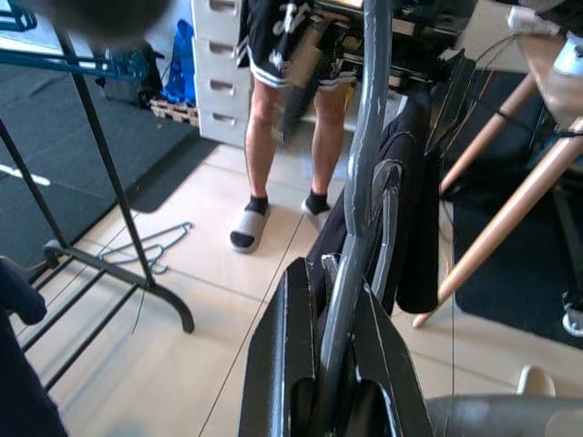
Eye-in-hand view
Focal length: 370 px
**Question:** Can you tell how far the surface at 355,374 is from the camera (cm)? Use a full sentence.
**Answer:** Looking through the camera, the surface at 355,374 is about 6.6 centimeters away.

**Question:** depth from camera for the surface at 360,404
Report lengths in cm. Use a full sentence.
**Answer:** The distance from the camera to the surface at 360,404 is 6.5 centimeters.

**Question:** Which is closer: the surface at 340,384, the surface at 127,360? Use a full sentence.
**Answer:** Between the surface at 340,384 and the surface at 127,360, the one that comes first in depth is the surface at 340,384.

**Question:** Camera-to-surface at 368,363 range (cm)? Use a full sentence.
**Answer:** The depth of the surface at 368,363 is 6.7 centimeters.

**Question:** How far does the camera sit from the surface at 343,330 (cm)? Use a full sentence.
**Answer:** The distance from the camera to the surface at 343,330 is 7.0 centimeters.

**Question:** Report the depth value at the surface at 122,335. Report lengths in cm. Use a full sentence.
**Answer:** The estimated depth of the surface at 122,335 from the camera is 95.9 centimeters.

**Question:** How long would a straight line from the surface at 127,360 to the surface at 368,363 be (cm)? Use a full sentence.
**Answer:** The distance separating the surface at 127,360 and the surface at 368,363 is roughly 100.3 centimeters.

